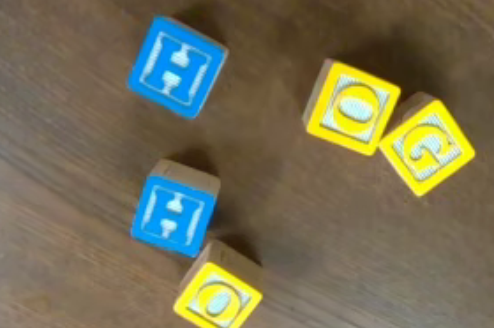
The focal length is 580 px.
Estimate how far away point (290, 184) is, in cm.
27.4
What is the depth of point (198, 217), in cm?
24.6
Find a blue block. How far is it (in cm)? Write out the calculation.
Position in the image: (175, 205)
Endpoints: (140, 205), (207, 227)
Span in pixels = √((207 - 140)² + (227 - 205)²) = 71 px
Real span ≈ 3.0 cm
Depth = focal length · real span / span in pixels = 580 · 3.0 / 71 = 24.5 cm
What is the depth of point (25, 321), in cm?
29.5
